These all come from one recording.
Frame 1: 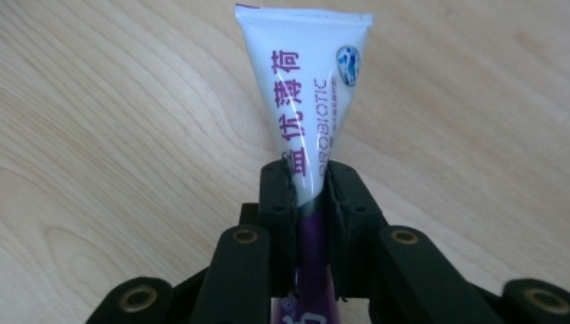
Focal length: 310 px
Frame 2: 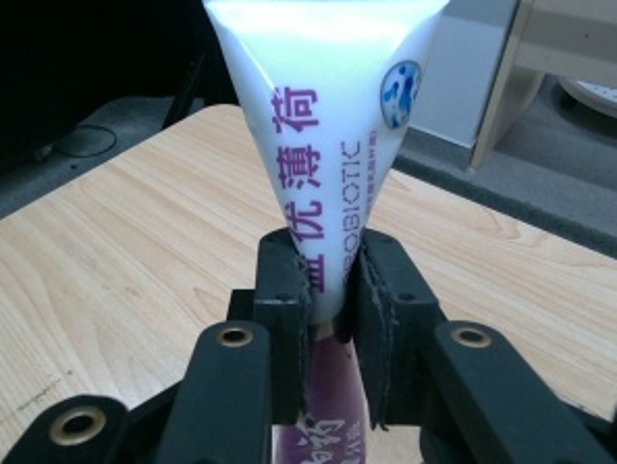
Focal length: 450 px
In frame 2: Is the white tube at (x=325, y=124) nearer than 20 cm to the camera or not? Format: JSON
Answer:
{"value": true}
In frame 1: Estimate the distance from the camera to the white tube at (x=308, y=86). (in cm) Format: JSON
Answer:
{"value_cm": 8.5}
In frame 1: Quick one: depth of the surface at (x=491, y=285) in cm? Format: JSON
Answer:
{"value_cm": 14.0}
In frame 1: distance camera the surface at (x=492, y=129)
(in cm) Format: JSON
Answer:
{"value_cm": 15.4}
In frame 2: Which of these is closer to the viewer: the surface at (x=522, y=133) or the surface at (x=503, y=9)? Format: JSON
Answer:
{"value": "surface at (x=503, y=9)"}
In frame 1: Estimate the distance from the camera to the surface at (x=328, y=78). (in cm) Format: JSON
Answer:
{"value_cm": 8.6}
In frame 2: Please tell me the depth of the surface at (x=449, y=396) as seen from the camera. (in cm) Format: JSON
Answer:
{"value_cm": 6.4}
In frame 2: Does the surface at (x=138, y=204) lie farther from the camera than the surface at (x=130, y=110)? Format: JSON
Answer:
{"value": false}
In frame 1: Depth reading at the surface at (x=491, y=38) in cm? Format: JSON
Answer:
{"value_cm": 16.4}
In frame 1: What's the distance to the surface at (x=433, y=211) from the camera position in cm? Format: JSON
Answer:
{"value_cm": 14.7}
